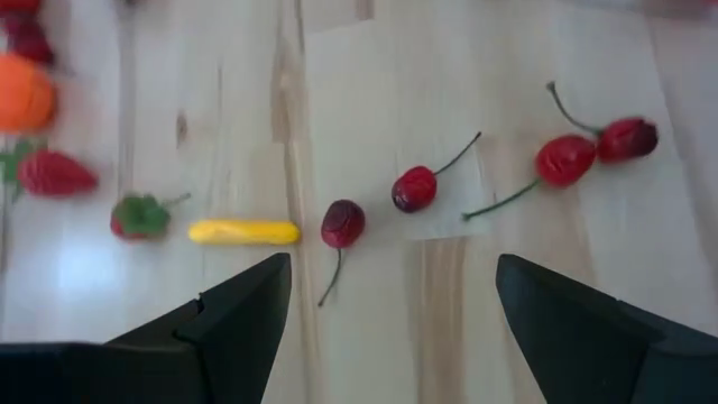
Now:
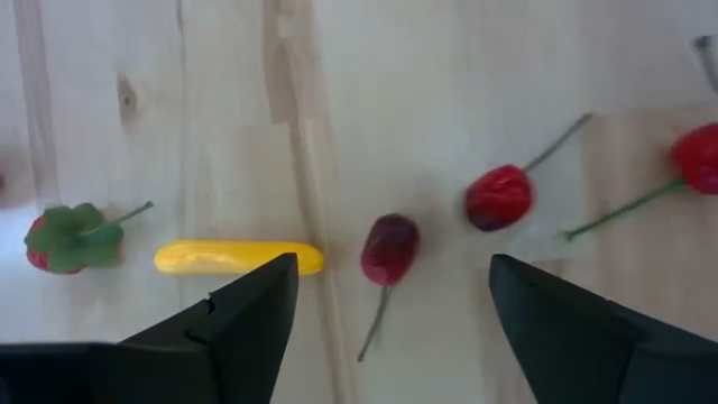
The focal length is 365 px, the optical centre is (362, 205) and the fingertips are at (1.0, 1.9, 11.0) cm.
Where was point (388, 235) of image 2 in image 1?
[338, 211]
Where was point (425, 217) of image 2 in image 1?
[370, 204]
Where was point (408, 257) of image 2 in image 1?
[355, 230]
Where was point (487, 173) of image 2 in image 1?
[406, 172]
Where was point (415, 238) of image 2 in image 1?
[359, 216]
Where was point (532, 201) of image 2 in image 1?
[439, 191]
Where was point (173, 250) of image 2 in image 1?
[201, 226]
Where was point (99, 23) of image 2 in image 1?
[169, 79]
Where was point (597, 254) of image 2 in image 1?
[490, 232]
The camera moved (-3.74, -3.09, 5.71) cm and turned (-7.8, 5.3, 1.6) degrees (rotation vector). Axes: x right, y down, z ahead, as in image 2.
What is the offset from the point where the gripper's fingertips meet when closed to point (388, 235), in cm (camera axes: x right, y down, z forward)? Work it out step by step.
In image 1: (338, 211)
Lens distortion: small
Corrected for the turn = (338, 211) rotated by (7.8, -5.3, -1.6) degrees = (303, 162)
Disparity in x = 303 - 388 = -85 px
Pixels from centre = 303 - 362 = -59 px
Depth = (focal length · move right - pixels from centre · move ahead) / disparity = (365 · (-3.74) - (-59) · 5.71) / (-85) = (-1365.1 - (-336.89)) / (-85) = -1028.21 / (-85) = 12.1 cm
Right of the camera = (x - centre x) · depth / focal length = (388 - 362) · 12.1 / 365 = 0.9 cm
Down from the camera = (y - centre y) · depth / focal length = (235 - 205) · 12.1 / 365 = 1.0 cm
Offset = (right, down, depth) - fingertips = (0.9, 1.0, 12.1) - (1.0, 1.9, 11.0) = (-0.1, -0.9, 1.1) cm
Between the fingers? maybe
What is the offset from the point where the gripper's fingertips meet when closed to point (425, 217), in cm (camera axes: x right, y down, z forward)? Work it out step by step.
In image 1: (370, 204)
Lens distortion: small
Corrected for the turn = (370, 204) rotated by (7.8, -5.3, -1.6) degrees = (335, 154)
Disparity in x = 335 - 425 = -90 px
Pixels from centre = 335 - 362 = -27 px
Depth = (focal length · move right - pixels from centre · move ahead) / disparity = (365 · (-3.74) - (-27) · 5.71) / (-90) = (-1365.1 - (-154.17)) / (-90) = -1210.93 / (-90) = 13.5 cm
Right of the camera = (x - centre x) · depth / focal length = (425 - 362) · 13.5 / 365 = 2.3 cm
Down from the camera = (y - centre y) · depth / focal length = (217 - 205) · 13.5 / 365 = 0.4 cm
Offset = (right, down, depth) - fingertips = (2.3, 0.4, 13.5) - (1.0, 1.9, 11.0) = (1.3, -1.5, 2.5) cm
Between the fingers? no
